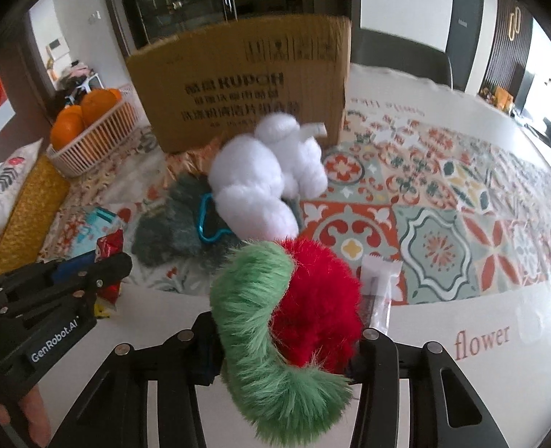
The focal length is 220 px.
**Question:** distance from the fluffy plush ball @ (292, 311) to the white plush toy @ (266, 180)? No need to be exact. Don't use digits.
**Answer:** ninety-four millimetres

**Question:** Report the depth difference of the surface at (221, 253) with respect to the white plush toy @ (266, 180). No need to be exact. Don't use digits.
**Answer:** thirty-three millimetres

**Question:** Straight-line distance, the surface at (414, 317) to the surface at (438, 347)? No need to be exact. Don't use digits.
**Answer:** one hundred two millimetres

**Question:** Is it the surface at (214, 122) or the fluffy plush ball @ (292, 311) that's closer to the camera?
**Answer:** the fluffy plush ball @ (292, 311)

